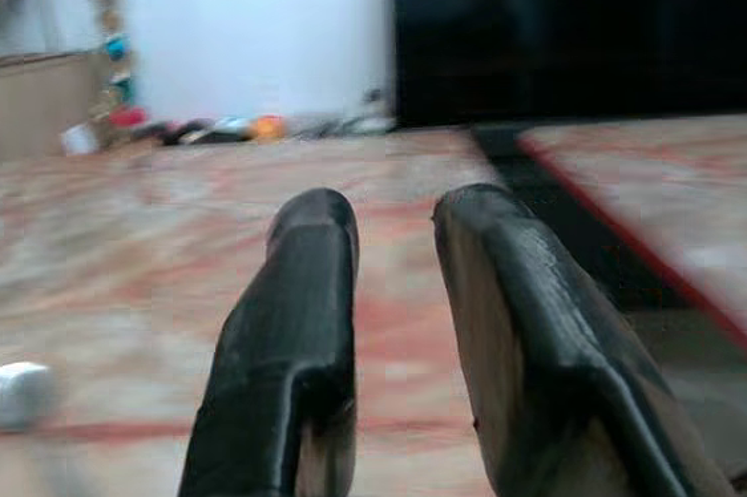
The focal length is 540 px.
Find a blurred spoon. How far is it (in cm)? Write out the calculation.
Position in the image: (15, 394)
Opposite edges: (13, 363), (13, 431)
Span in pixels = 431 - 363 = 68 px
Real span ≈ 3.6 cm
Depth = focal length * real span / span in pixels = 540 * 3.6 / 68 = 28.6 cm
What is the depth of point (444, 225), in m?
0.095
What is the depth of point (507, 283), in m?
0.066
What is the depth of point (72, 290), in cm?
45.3
